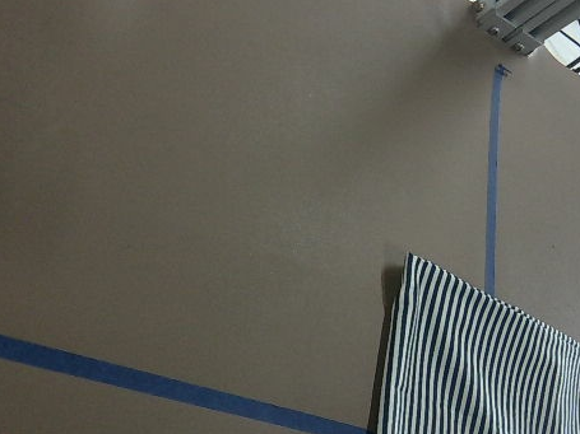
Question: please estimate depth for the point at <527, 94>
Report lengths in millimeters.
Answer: 546 mm

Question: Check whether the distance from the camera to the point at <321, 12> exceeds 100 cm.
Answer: no

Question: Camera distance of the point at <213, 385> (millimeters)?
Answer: 327 mm

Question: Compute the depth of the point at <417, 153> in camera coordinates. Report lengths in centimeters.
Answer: 45.5 cm

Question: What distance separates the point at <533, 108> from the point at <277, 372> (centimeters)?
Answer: 36.3 cm

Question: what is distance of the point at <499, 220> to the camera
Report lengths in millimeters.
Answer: 476 mm

